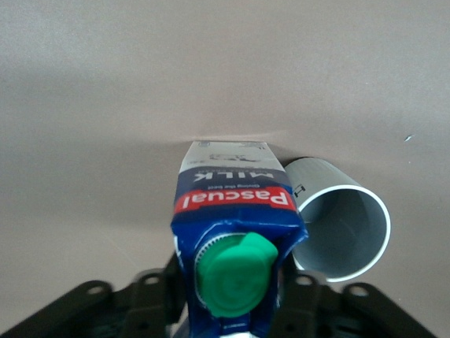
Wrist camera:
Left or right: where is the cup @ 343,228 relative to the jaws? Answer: From what I can see, right.
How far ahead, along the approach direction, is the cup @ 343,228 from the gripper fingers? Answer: About 0.13 metres.
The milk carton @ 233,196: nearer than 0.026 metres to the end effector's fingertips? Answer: No
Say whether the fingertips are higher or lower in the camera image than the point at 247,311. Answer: In the camera image, the fingertips appear higher than the point at 247,311.
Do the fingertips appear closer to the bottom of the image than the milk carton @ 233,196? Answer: Yes.
